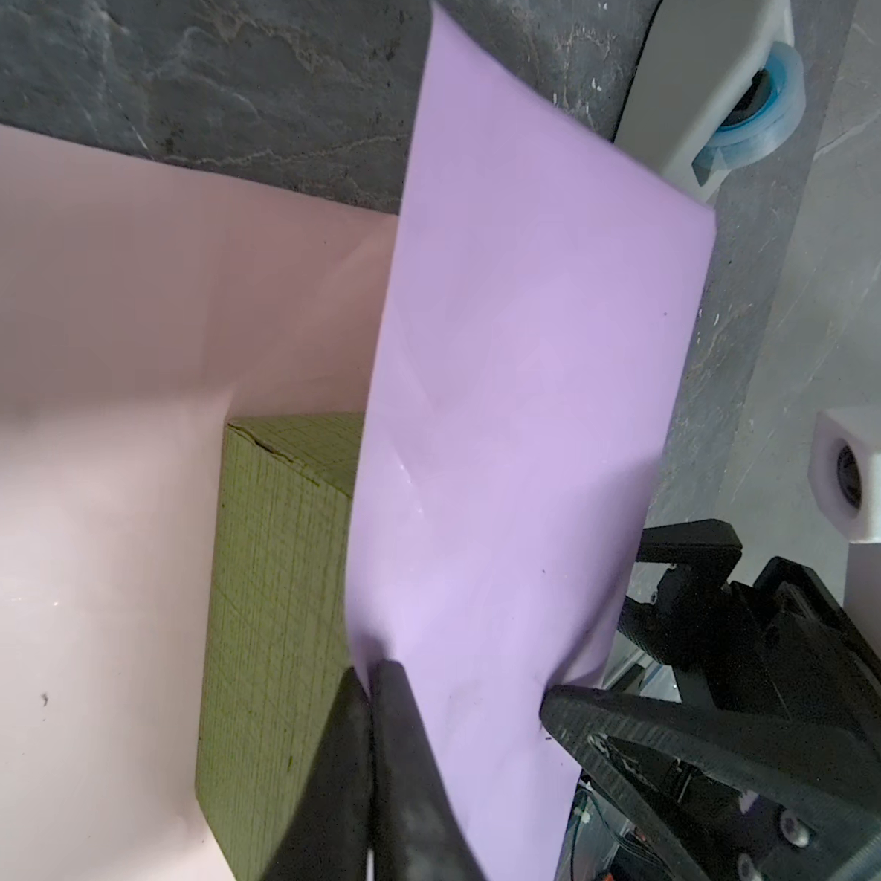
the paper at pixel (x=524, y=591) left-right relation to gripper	Right.
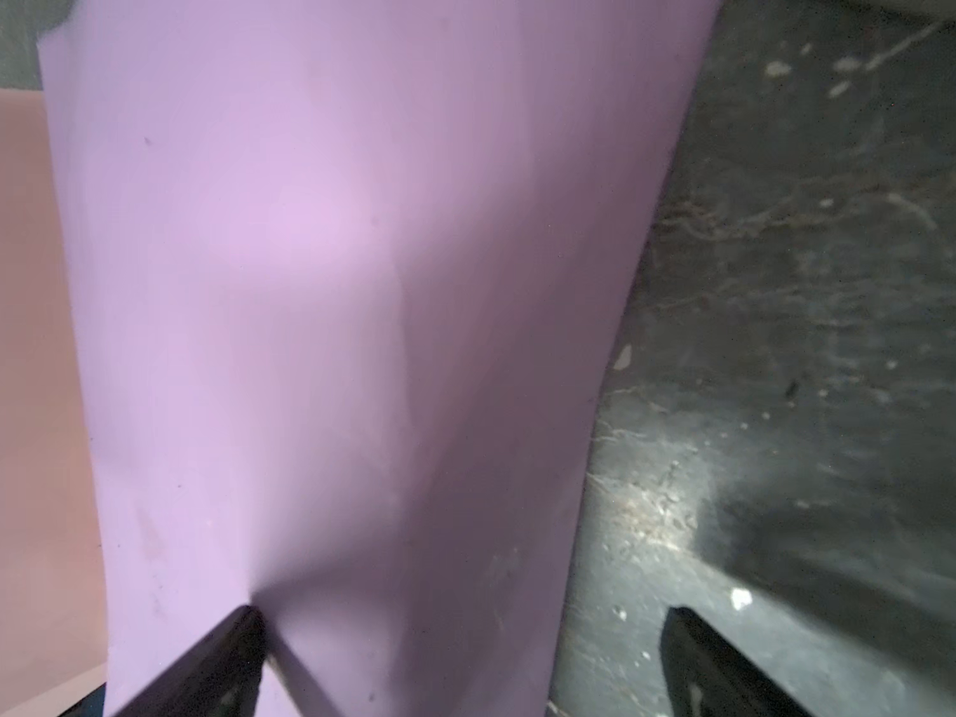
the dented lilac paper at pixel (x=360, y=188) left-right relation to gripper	Left.
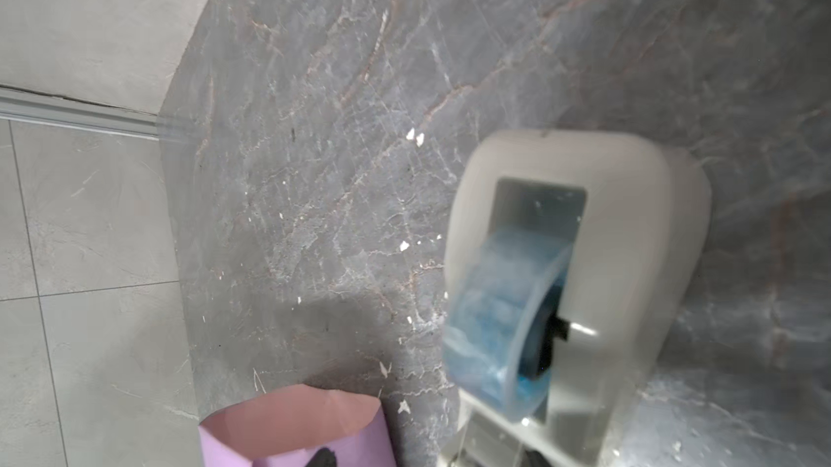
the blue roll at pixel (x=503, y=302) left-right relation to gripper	Right.
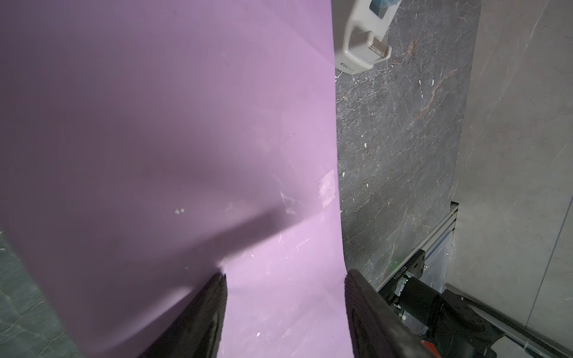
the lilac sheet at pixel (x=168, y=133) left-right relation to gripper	Left.
